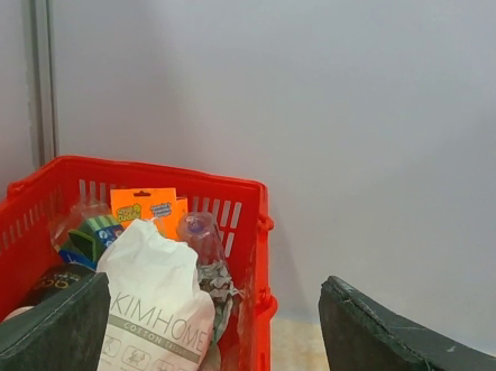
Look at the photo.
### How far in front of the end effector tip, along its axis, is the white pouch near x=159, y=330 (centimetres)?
approximately 10 centimetres

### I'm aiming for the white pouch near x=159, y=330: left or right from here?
left

